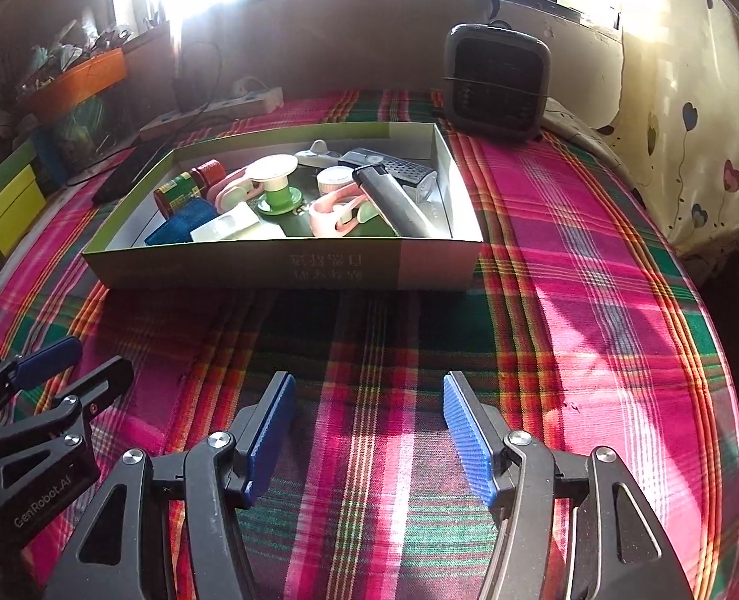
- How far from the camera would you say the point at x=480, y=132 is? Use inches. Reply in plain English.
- Looking through the camera, the point at x=480, y=132 is about 11.5 inches away.
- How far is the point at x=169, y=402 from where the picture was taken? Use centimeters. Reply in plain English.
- The point at x=169, y=402 is at a depth of 11.8 centimeters.
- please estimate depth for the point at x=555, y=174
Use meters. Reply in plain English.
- The z-distance from the camera to the point at x=555, y=174 is 0.249 meters.
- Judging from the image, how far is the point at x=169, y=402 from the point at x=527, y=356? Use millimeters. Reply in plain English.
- From the point at x=169, y=402 to the point at x=527, y=356 it is 169 millimeters.
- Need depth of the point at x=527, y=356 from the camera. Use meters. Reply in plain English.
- Measured from the camera, the point at x=527, y=356 is 0.130 meters away.
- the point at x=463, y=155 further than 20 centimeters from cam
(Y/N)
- Y
